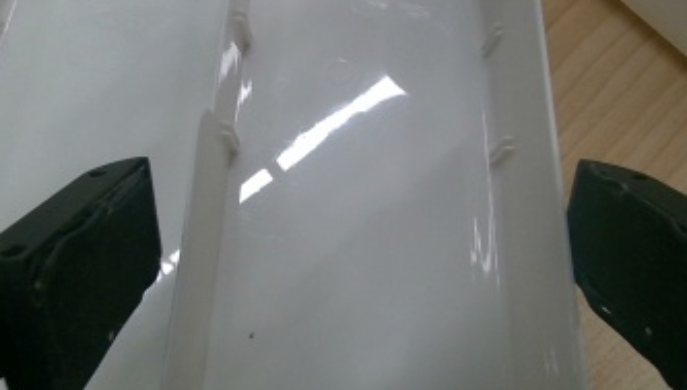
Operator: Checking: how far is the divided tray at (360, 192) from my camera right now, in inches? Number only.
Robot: 5.0
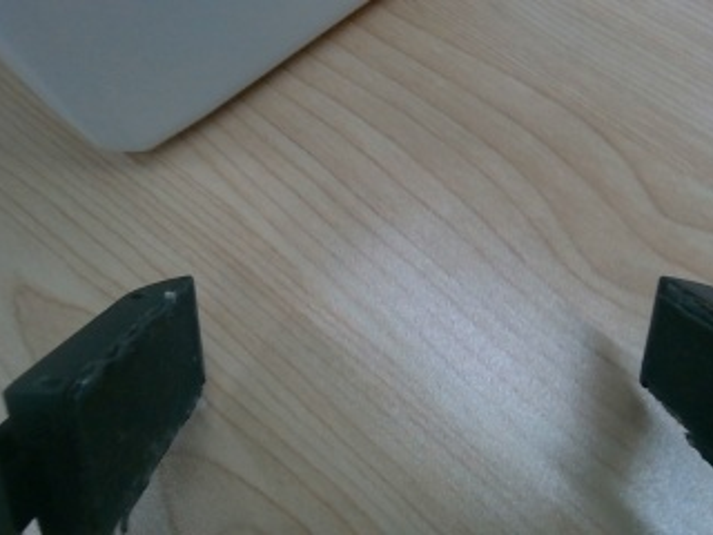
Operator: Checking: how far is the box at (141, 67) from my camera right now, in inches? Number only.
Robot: 4.5
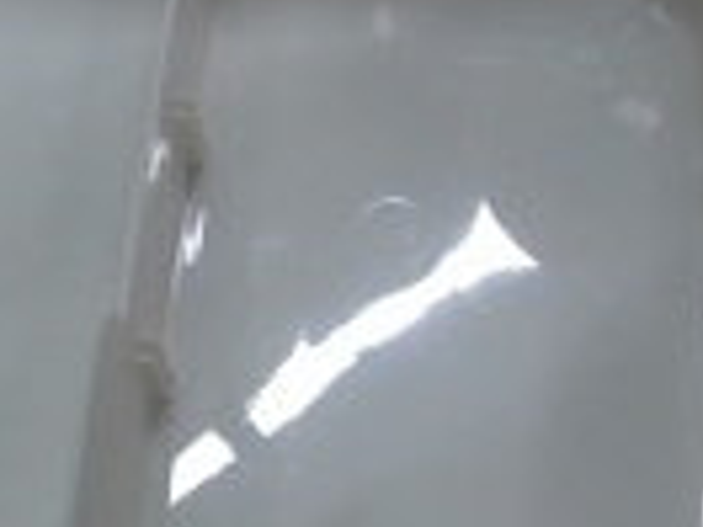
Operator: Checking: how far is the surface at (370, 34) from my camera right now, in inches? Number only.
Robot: 7.6
